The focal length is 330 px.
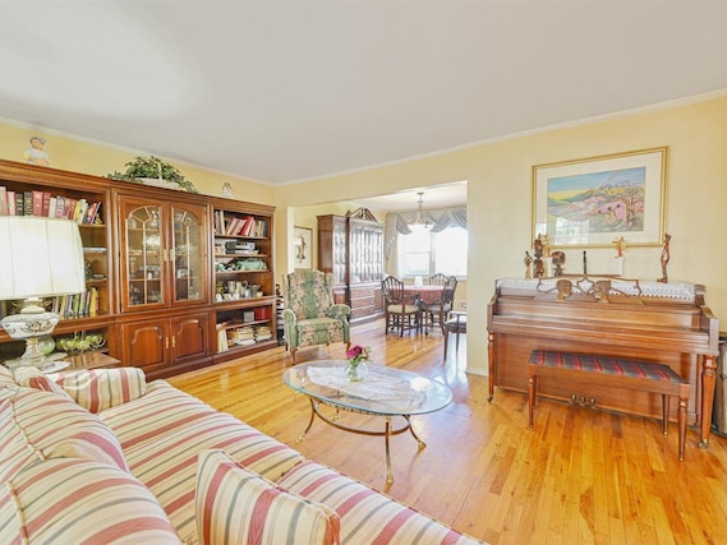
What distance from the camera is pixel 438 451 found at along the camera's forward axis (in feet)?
6.85

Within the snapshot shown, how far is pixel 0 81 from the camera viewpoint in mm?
2340

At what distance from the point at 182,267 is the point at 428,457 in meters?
3.17

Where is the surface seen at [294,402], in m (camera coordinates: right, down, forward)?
(-0.58, 1.11, 2.84)

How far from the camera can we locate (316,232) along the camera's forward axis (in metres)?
6.17

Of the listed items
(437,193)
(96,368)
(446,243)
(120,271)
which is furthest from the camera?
(446,243)

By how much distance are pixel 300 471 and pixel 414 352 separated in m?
3.21

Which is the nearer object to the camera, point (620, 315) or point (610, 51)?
point (610, 51)

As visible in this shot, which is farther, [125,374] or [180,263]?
[180,263]

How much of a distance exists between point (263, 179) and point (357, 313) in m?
2.89

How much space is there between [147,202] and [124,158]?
779 millimetres

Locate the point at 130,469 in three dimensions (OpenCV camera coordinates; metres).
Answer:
(-0.88, 0.75, 1.30)

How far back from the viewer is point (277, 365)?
3.86m

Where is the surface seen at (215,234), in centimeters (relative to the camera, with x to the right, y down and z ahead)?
(-172, -45, 396)

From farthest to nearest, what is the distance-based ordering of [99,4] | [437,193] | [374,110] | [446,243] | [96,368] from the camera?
1. [446,243]
2. [437,193]
3. [374,110]
4. [96,368]
5. [99,4]

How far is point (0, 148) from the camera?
2.95 metres

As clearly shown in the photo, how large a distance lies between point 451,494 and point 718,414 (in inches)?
79.5

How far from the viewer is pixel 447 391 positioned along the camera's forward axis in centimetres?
197

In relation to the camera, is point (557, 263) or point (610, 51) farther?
point (557, 263)

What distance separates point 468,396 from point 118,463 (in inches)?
104

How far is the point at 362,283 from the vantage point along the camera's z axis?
6481mm

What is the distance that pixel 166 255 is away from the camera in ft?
11.5

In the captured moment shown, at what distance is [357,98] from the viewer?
2494 millimetres
